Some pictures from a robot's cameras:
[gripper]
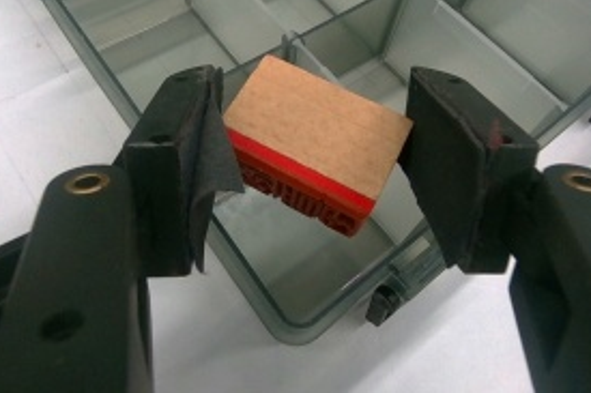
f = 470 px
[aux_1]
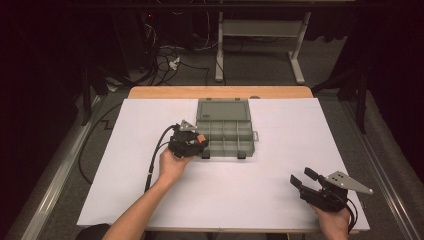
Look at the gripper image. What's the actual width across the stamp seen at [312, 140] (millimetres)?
about 38 millimetres
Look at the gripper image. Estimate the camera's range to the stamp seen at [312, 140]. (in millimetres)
about 98 millimetres
